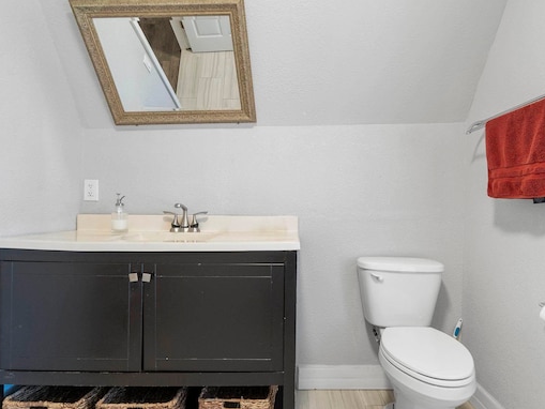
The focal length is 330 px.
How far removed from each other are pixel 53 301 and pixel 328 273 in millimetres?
1206

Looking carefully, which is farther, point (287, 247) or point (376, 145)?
point (376, 145)

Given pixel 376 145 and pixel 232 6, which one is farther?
pixel 376 145

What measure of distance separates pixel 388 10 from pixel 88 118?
158 centimetres

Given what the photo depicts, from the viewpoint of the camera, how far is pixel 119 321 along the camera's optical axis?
1.28m

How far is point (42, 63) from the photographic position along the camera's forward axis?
160cm

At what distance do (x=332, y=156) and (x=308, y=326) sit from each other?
3.02 feet

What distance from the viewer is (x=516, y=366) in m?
1.24

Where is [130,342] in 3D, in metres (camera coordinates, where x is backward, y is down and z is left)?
(-1.28, 0.52, 0.53)

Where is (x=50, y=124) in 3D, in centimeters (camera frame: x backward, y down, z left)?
(-166, -37, 103)

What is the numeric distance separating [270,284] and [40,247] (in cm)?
86

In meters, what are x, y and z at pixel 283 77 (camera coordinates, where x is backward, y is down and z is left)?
(-1.64, -0.62, -0.06)

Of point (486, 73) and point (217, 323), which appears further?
point (486, 73)

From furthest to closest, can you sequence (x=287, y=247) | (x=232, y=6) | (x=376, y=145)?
(x=376, y=145), (x=232, y=6), (x=287, y=247)

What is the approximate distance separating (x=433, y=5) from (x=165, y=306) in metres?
1.67

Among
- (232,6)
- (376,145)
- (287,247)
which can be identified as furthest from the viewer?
(376,145)

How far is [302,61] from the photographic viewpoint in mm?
1589

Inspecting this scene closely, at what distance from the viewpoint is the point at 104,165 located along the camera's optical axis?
72.9 inches

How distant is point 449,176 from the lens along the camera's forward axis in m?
1.70

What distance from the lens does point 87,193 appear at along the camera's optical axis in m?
1.85

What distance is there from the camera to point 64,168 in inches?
69.0

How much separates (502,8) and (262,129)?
1.21 meters

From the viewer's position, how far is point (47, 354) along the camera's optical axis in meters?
1.30
